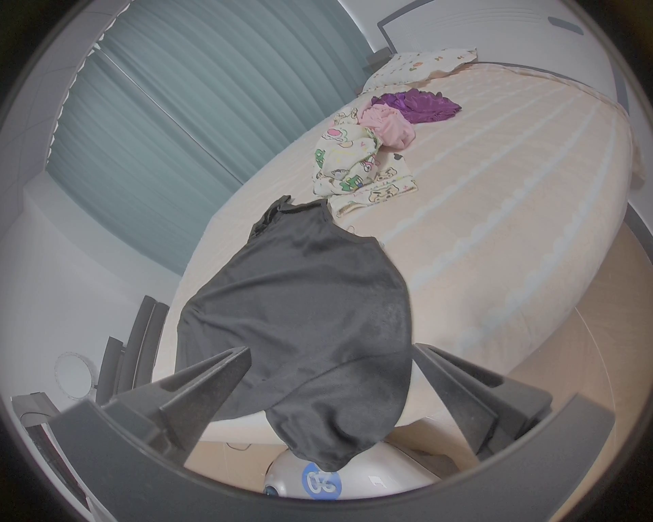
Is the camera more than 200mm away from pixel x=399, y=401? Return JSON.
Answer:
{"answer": false}
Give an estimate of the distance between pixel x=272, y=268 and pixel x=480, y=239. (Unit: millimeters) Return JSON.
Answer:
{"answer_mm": 322}
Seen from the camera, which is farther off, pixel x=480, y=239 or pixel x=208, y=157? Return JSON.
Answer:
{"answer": "pixel x=208, y=157"}
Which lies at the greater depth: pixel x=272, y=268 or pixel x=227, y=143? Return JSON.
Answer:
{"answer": "pixel x=227, y=143"}
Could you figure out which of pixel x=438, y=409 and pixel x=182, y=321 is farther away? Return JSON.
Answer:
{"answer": "pixel x=182, y=321"}
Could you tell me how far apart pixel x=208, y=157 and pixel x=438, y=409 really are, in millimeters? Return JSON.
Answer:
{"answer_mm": 1951}
